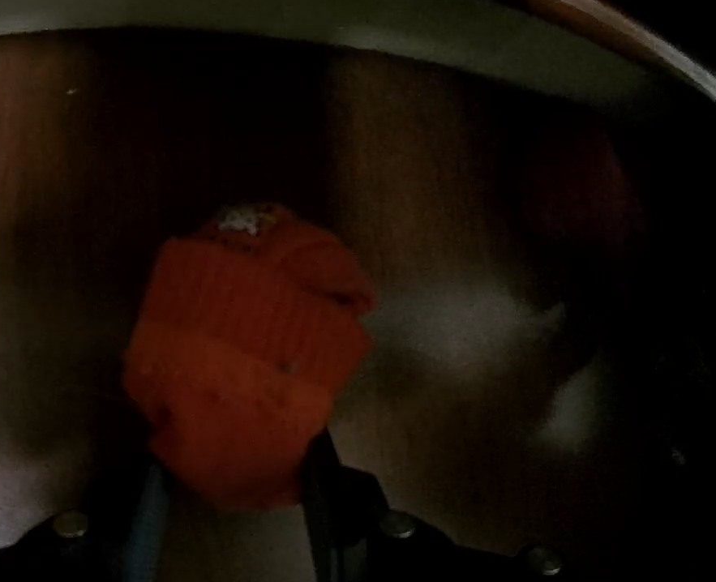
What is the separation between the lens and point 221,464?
0.314ft

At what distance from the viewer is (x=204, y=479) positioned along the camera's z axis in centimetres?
9.6

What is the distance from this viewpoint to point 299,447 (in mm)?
101

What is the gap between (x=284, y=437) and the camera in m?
0.098

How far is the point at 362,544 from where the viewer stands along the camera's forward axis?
73 mm
